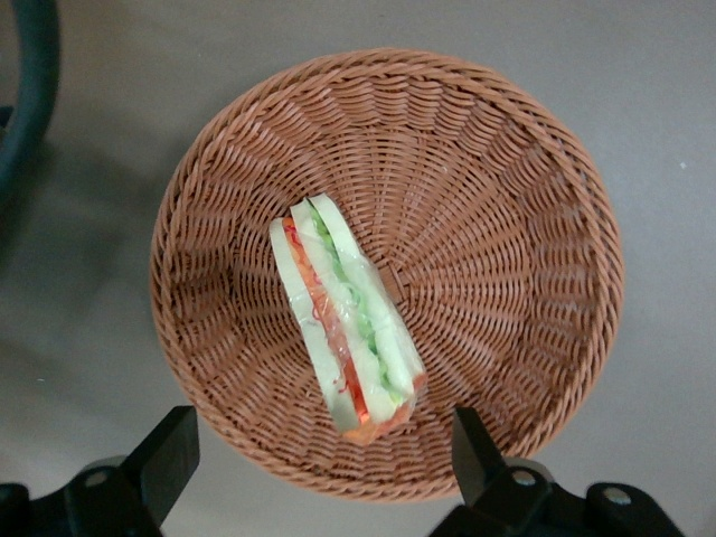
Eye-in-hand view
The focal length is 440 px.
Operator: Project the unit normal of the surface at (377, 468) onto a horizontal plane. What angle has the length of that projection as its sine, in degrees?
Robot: 56
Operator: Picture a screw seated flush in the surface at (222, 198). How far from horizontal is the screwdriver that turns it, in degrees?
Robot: 28
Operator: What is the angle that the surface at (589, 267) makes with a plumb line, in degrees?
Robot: 23
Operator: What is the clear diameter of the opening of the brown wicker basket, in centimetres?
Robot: 27.2
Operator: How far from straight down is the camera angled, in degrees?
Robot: 13
